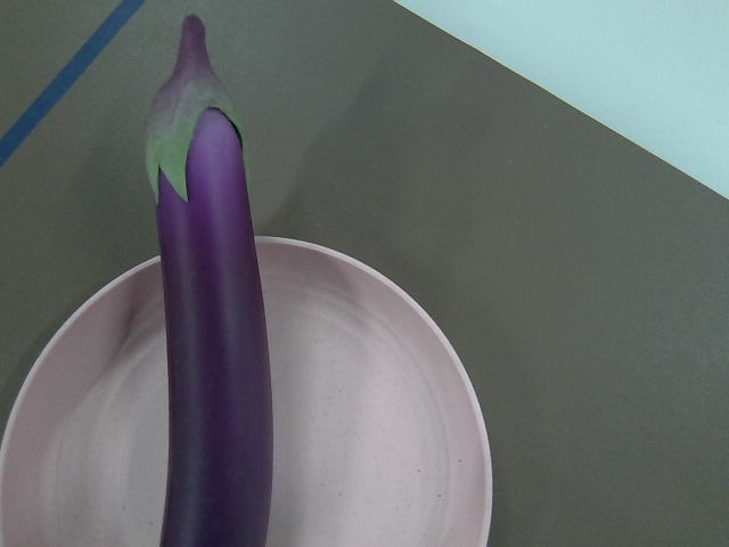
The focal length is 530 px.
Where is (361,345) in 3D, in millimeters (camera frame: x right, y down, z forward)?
(-1, 32, 243)

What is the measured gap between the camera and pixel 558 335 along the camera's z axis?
0.825 ft

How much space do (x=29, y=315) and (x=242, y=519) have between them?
148 millimetres

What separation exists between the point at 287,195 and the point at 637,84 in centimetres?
19.8

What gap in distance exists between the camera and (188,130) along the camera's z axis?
0.194 meters

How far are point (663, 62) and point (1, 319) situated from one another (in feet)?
1.207

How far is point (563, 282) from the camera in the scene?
25.7 centimetres

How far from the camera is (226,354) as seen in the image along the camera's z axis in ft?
0.645

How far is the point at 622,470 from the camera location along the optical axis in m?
0.240

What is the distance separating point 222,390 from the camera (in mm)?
195

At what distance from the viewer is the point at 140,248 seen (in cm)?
26.0

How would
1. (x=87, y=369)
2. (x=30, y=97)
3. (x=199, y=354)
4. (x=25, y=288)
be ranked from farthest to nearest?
1. (x=30, y=97)
2. (x=25, y=288)
3. (x=87, y=369)
4. (x=199, y=354)

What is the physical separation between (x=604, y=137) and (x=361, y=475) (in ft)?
0.674

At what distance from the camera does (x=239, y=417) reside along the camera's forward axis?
19.6cm

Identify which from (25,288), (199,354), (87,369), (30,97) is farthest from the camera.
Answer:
(30,97)

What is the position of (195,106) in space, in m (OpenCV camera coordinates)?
(-0.062, -0.062, 0.195)

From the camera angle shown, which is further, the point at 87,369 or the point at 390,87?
the point at 390,87

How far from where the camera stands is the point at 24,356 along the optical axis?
0.250 metres

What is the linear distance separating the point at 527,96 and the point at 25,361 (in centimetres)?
28.1

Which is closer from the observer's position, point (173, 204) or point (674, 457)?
point (173, 204)

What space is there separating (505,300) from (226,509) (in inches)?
6.00

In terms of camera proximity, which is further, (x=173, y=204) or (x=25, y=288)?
(x=25, y=288)

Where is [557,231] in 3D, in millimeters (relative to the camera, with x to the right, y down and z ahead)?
(96, -22, 262)
